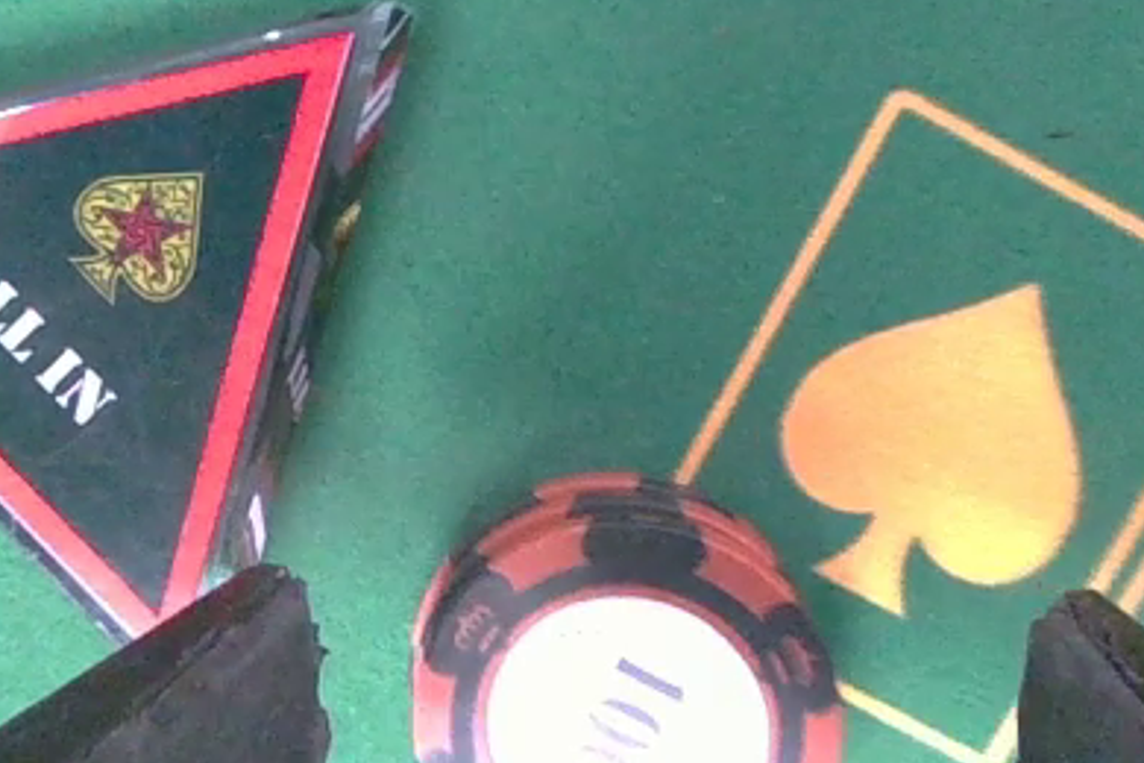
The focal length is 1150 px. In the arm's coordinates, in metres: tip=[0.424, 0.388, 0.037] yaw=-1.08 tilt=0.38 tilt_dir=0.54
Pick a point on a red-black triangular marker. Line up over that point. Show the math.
Red-black triangular marker: pixel (74, 280)
Going straight down, the gripper lands at: (683, 600)
Error right in the picture ~ -0.055 m
Error up in the picture ~ 0.029 m
Picture right, in the arm's axes = (cos(yaw), sin(yaw)) = (cos(-1.08), sin(-1.08)) = (0.471, -0.882)
Picture up, in the arm's axes = (-sin(yaw), cos(yaw)) = (0.882, 0.471)
Move = error right * picture right + error up * picture up = -0.055 * (0.471, -0.882) + 0.029 * (0.882, 0.471) = (0.000, 0.062) m
Goal = tip + move = (0.424, 0.388) + (0.000, 0.062) = (0.424, 0.450) m
Length of the move = sqrt(0.000**2 + 0.062**2) = 0.062 m
Lined up before moving (within 0.02 m)? 0.062 >= 0.02, so no
